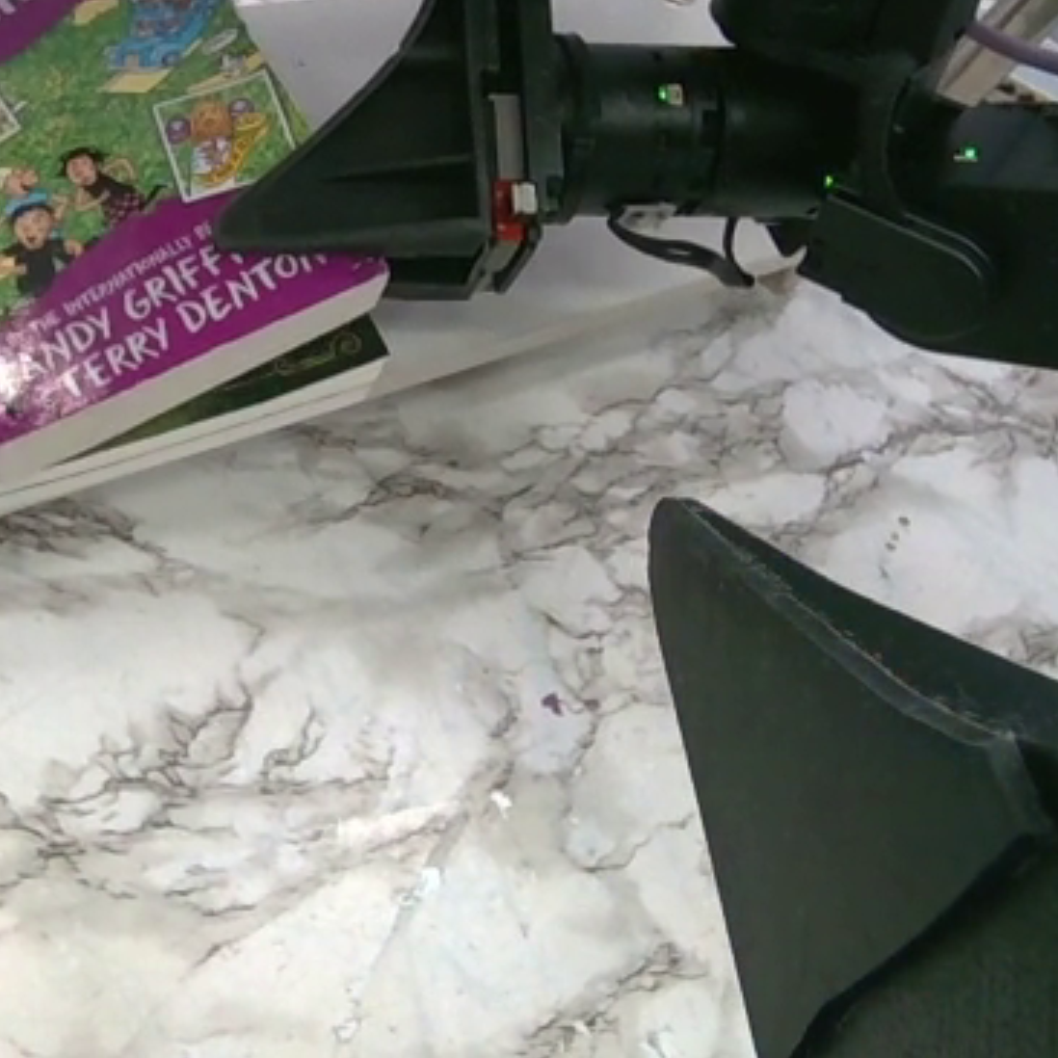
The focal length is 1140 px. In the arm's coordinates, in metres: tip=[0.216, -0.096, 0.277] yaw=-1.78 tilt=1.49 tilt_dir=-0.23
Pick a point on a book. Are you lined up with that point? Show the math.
Book: at (111, 93)
Where the gripper would land if lowered straight down: (102, 908)
Error right in the image ≈ -0.039 m
Error up in the image ≈ 0.218 m
Image right, in the arm's axes = (cos(yaw), sin(yaw)) = (cos(-1.78), sin(-1.78)) = (-0.208, -0.978)
Image up, in the arm's axes = (-sin(yaw), cos(yaw)) = (0.978, -0.208)
Move = error right × image right + error up × image up = -0.039 × (-0.208, -0.978) + 0.218 × (0.978, -0.208) = (0.221, -0.007) m
Goal = tip + move = (0.216, -0.096) + (0.221, -0.007) = (0.437, -0.103) m
Distance to move = √(0.221² + (-0.007)²) = 0.221 m
Lined up (within 0.02 m)? 0.221 ≥ 0.02, so no
